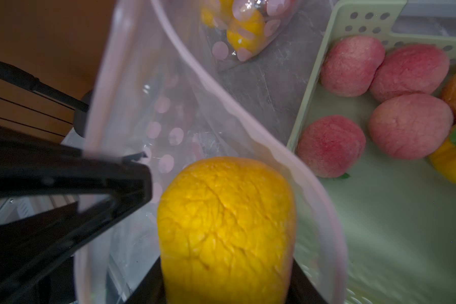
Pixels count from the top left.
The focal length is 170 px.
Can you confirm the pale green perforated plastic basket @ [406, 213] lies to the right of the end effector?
yes
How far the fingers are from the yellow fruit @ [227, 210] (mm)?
about 44 millimetres
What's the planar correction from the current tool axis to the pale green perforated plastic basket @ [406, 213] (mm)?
right: 204 millimetres, down: 61 millimetres
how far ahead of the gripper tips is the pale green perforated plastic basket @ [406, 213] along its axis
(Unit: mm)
about 82 millimetres
